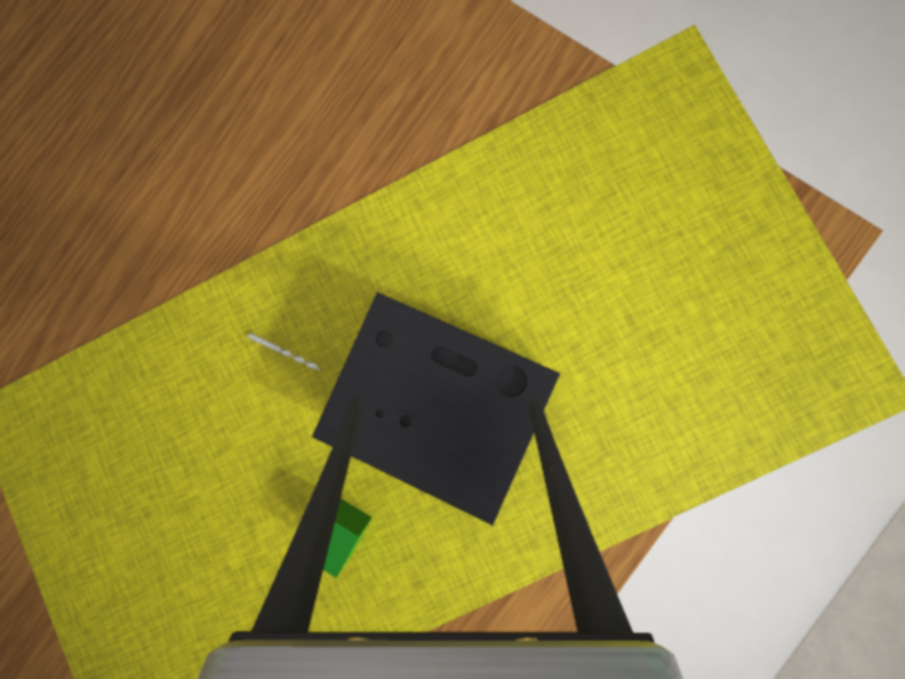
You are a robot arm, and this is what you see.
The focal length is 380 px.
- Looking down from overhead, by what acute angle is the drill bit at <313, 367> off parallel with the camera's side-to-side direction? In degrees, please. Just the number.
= 25
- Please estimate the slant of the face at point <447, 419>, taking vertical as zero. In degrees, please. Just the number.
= 90
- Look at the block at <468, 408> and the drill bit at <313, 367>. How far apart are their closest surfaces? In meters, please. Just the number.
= 0.027
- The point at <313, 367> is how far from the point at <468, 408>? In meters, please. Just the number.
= 0.123
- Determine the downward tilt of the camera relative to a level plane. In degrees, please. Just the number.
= 85
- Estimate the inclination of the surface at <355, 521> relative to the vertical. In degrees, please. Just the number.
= 0
